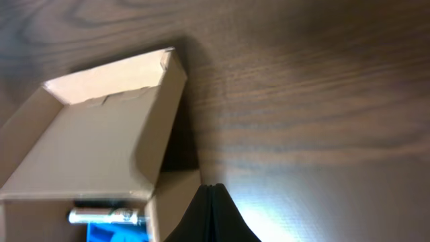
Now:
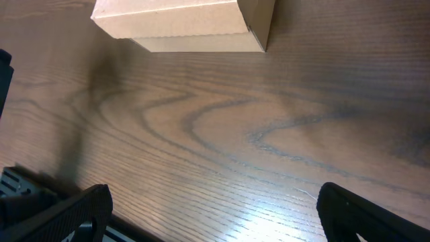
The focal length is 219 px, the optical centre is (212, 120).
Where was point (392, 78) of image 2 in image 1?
out of view
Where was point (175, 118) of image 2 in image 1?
out of view
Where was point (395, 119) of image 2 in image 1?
out of view
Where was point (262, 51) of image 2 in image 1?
out of view
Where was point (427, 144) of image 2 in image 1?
out of view
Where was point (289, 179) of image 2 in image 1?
out of view
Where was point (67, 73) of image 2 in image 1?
out of view
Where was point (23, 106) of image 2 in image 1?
out of view
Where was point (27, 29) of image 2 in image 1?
out of view
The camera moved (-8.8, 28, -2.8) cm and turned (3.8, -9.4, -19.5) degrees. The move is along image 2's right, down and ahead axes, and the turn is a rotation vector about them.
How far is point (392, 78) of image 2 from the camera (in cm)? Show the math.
Match in image 1: out of view, so can't triangulate
Estimated depth ≈ 20.5 cm
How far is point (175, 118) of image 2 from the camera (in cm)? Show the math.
Match in image 1: out of view, so can't triangulate
Estimated depth ≈ 31.3 cm
